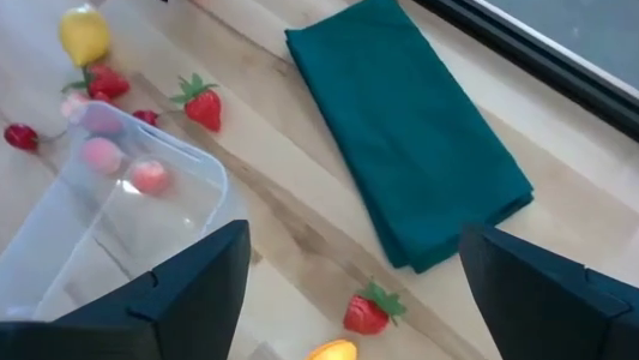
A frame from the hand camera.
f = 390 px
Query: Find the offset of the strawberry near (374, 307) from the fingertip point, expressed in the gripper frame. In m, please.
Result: 0.021 meters to the right; 0.133 meters down; 0.131 meters forward
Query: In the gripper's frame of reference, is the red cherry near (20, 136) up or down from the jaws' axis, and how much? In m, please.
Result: 0.038 meters down
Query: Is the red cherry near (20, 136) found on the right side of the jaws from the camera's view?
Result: no
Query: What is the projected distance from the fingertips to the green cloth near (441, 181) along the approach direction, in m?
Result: 0.196 meters
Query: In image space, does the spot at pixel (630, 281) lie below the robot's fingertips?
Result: yes
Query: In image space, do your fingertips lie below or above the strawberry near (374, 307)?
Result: above
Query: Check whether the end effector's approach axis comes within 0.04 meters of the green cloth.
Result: no
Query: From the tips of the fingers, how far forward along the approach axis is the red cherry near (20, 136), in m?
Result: 0.244 meters
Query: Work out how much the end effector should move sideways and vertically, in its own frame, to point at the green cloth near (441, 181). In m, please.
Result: 0.079 meters to the right; 0.063 meters down
